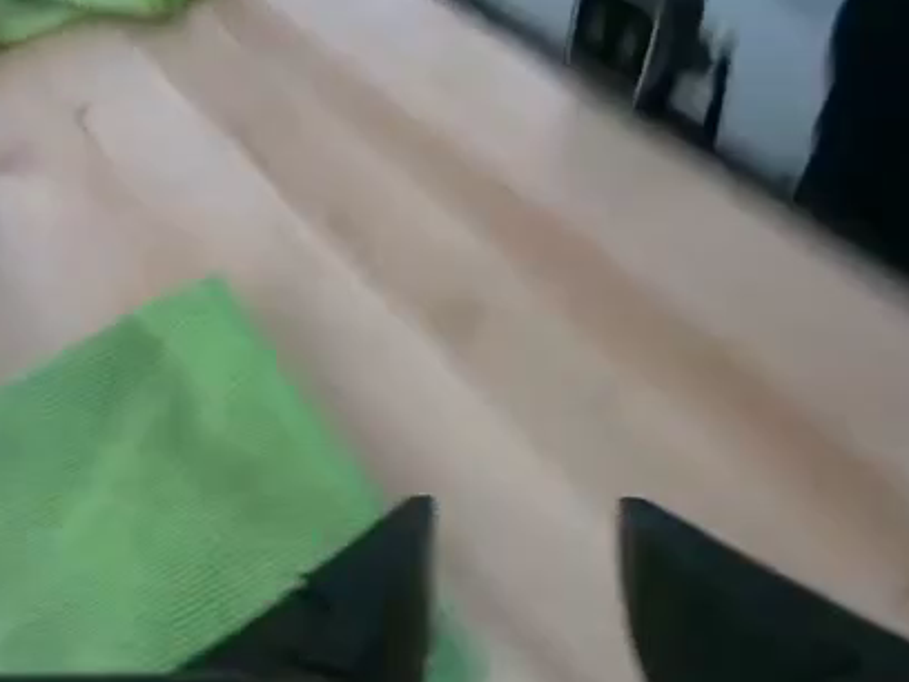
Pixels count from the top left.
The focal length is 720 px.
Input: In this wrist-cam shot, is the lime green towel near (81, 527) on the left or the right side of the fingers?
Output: left
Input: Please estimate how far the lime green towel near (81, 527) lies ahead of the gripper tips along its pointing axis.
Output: about 8.6 cm
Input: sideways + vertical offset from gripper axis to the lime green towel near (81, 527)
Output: left by 12.1 cm and down by 5.0 cm
